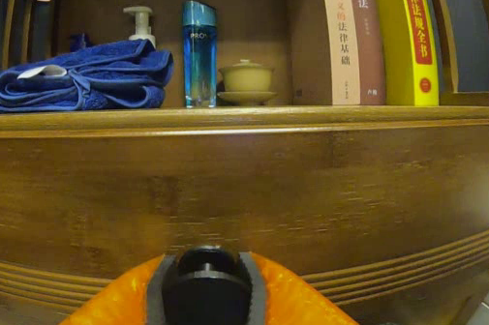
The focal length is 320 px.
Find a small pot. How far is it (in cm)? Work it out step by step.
Position in the image: (247, 76)
Edges: (223, 75), (271, 75)
Apparent size = 271 - 223 = 48 px
True size ≈ 7.3 cm
Depth = focal length · true size / apparent size = 320 · 7.3 / 48 = 48.7 cm
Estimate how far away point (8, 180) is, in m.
0.165
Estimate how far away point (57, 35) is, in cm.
52.7
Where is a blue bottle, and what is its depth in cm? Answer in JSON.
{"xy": [196, 12], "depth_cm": 46.5}
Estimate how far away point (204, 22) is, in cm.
47.0
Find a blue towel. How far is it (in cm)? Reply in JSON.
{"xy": [113, 74], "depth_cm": 29.1}
